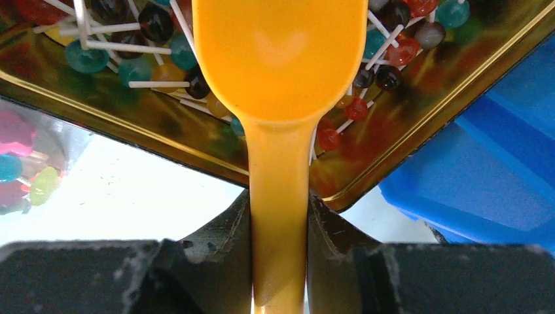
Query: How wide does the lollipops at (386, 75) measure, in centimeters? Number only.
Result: 1.3
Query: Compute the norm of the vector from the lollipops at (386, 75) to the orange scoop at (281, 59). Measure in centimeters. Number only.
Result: 7.9
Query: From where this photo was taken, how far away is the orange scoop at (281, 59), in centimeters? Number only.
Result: 9.4
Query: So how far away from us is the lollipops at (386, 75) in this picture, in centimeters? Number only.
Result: 14.9
